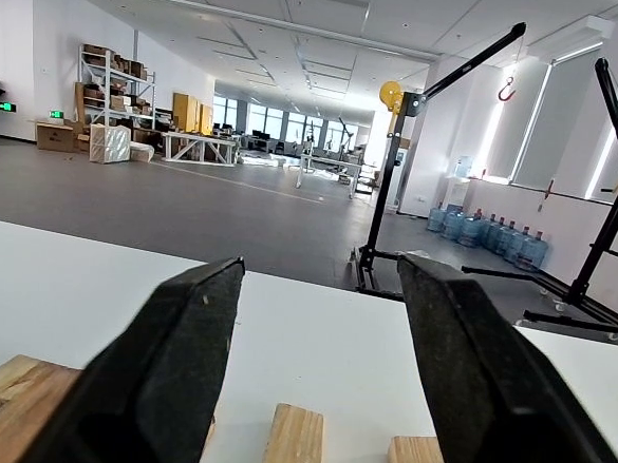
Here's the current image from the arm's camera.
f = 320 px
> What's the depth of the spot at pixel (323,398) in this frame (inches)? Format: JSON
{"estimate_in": 10}
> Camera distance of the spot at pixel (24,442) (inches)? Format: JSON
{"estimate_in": 6}
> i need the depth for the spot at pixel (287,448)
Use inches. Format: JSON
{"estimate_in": 8}
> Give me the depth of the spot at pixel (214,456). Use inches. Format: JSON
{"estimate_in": 8}
